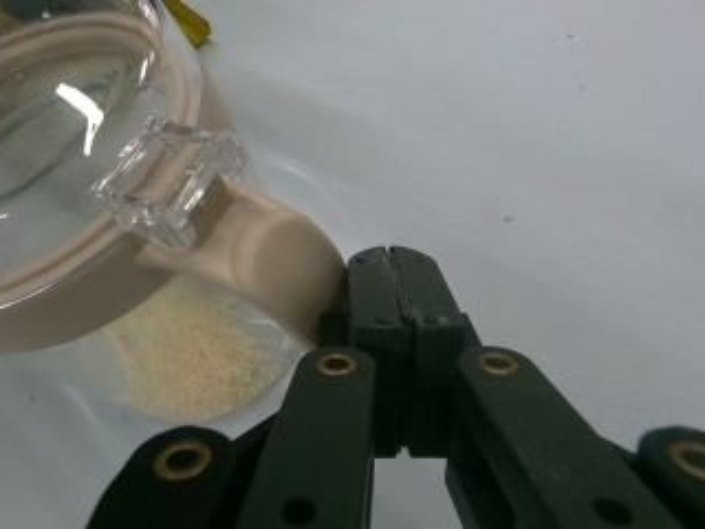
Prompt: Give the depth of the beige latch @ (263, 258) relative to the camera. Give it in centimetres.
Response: It's about 7.7 cm away.

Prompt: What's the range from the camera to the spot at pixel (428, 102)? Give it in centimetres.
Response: Depth: 20.9 cm.

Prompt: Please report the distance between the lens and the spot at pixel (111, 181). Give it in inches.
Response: 2.9 in.

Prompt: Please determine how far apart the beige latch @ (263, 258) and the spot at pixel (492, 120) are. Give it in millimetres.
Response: It comes to 152 mm.

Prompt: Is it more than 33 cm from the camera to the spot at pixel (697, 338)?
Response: No

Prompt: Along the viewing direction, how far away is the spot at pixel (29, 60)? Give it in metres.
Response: It's about 0.115 m away.

